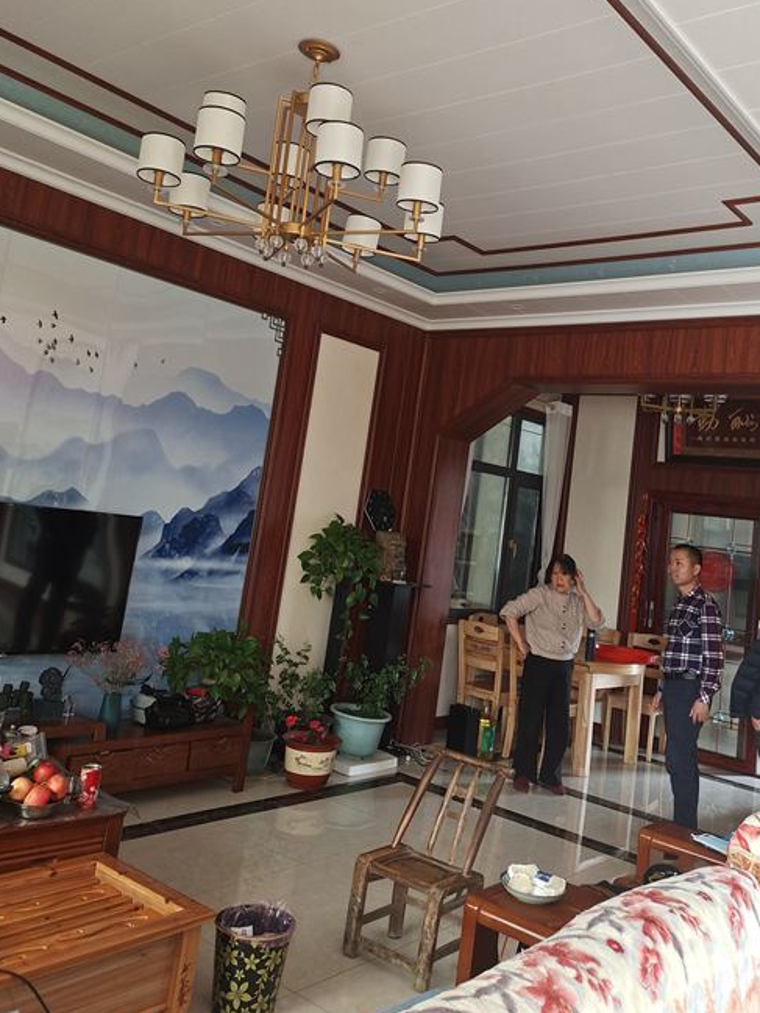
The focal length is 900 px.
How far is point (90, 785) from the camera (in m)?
3.023
